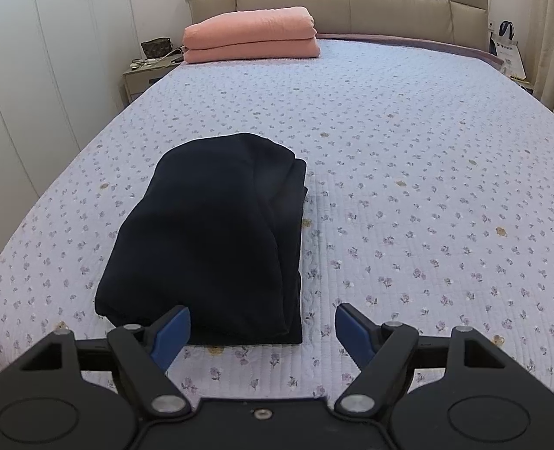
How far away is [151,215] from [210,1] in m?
1.794

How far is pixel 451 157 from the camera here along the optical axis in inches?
27.10

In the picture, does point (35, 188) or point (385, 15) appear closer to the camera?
point (35, 188)

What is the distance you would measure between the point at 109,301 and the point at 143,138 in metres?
0.567

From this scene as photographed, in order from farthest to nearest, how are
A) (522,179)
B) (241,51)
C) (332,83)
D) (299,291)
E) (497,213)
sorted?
(241,51) → (332,83) → (522,179) → (497,213) → (299,291)

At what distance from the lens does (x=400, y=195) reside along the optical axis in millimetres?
585

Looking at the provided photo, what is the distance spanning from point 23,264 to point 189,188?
0.353 metres

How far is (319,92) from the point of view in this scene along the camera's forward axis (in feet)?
3.214

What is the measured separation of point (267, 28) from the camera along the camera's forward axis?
49.00 inches

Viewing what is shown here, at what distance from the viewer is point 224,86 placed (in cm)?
104.6

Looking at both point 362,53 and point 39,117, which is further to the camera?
point 362,53

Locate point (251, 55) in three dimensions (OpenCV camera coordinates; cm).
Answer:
(-11.0, -76.8, 130.6)

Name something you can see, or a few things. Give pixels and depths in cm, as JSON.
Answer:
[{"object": "dark navy garment", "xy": [209, 236], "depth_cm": 42.1}]

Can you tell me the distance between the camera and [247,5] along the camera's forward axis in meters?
1.594

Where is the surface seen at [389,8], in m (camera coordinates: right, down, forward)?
(0.687, -1.308, 1.535)

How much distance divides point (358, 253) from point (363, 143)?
34.7cm

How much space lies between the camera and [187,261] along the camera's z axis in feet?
1.280

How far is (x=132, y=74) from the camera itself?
1753mm
